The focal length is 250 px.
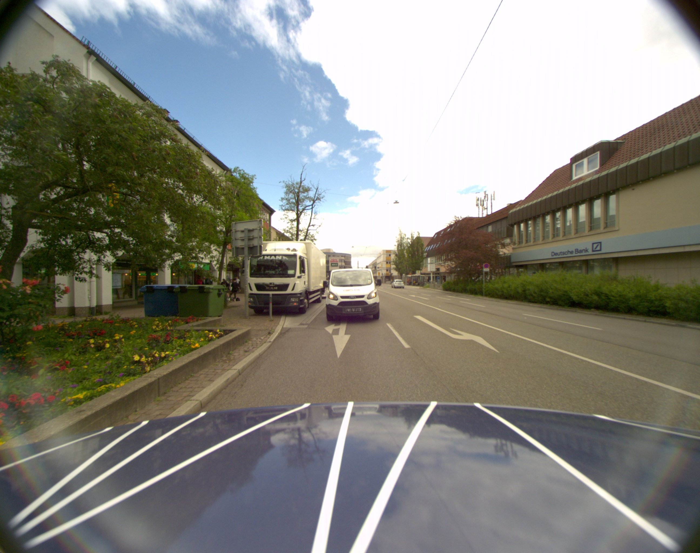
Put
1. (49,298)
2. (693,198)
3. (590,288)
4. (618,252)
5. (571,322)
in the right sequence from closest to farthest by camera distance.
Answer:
(49,298)
(571,322)
(590,288)
(693,198)
(618,252)

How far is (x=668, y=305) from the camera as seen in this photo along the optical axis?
8.02 metres

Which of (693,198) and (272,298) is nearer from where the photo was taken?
(272,298)

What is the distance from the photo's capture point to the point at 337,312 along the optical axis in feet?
27.2

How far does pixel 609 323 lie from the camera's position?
29.4 ft

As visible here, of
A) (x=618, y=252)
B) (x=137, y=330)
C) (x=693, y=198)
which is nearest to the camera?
(x=137, y=330)

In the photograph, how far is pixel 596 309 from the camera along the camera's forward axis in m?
11.1

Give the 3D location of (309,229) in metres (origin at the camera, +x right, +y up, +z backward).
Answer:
(-5.28, 6.29, -31.17)

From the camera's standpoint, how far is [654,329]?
7.85 metres

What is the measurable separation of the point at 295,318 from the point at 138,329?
5206mm

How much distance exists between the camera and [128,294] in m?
16.8

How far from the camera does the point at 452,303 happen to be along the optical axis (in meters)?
16.0

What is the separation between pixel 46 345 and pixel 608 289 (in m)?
18.0

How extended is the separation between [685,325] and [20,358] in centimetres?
1701

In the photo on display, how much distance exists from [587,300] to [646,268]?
799cm

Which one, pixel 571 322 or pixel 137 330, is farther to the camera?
pixel 571 322

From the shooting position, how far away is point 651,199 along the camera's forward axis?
13.5 m

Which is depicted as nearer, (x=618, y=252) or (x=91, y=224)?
(x=91, y=224)

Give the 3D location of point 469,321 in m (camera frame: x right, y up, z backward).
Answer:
(4.26, -1.53, -8.83)

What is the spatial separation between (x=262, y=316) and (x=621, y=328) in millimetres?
13184

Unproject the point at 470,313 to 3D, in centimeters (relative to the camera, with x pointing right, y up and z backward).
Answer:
(539, -152, -1111)

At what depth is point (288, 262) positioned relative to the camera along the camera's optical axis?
33.4ft

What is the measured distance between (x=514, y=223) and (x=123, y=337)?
29.1m
